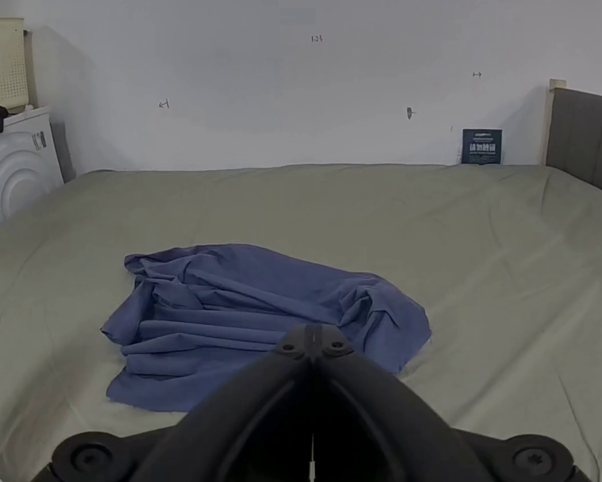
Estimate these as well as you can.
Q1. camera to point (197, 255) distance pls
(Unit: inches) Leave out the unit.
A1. 22.4

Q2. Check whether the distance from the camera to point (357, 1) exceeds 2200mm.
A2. no

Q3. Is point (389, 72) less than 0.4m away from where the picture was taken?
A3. no

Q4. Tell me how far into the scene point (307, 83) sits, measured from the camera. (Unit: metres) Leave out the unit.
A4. 1.079

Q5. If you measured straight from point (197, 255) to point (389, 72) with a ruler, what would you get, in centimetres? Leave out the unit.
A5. 92.6

